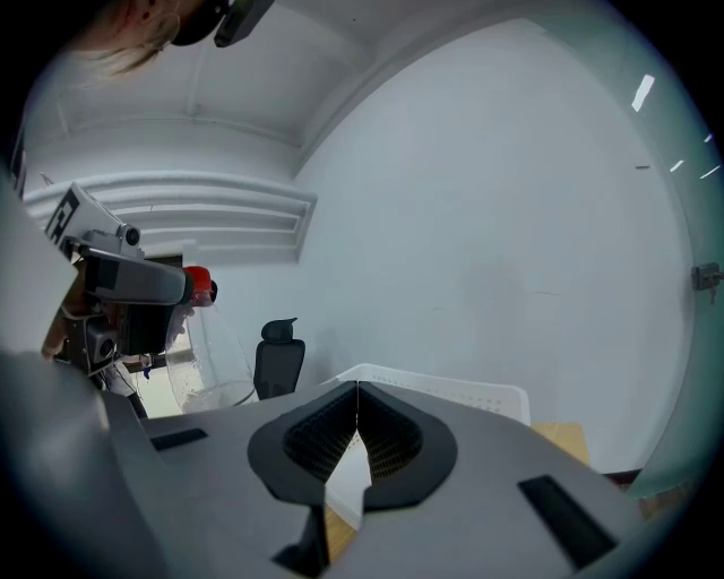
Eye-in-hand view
the surface at column 203, row 255 distance from viewpoint: 107 cm
the surface at column 378, row 212 distance from viewpoint: 92 cm
the surface at column 450, row 192 distance from viewpoint: 64 cm
the surface at column 464, row 287 distance from viewpoint: 66 cm
